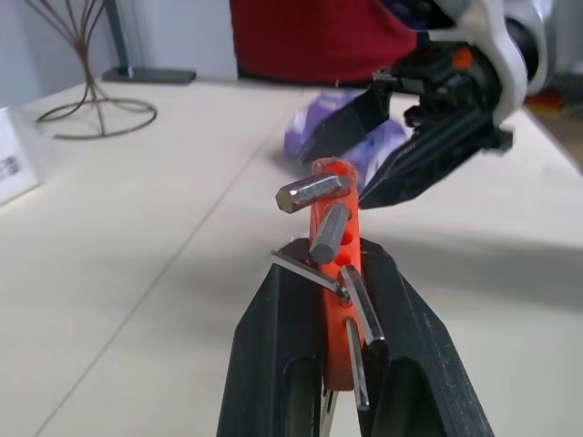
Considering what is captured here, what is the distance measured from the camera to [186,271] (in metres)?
0.26

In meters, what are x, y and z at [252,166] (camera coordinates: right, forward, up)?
(-0.044, 0.399, 0.061)

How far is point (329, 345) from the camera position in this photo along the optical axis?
0.07m

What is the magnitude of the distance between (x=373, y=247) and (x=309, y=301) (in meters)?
0.03

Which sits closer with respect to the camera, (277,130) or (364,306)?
(364,306)

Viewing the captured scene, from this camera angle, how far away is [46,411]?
0.18 meters

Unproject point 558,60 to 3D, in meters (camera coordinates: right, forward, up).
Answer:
(0.134, 0.179, 0.081)

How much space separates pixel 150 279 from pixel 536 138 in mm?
554

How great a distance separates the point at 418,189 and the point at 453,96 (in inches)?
1.87

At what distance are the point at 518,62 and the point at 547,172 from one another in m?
0.33

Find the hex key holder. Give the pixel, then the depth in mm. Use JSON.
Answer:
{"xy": [338, 362], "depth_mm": 65}

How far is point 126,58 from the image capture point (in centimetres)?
89.1

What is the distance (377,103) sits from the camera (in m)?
0.21

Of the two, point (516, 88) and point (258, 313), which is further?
point (516, 88)

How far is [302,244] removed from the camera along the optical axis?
0.09 metres

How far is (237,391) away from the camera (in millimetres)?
56

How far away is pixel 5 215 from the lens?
30.8 centimetres
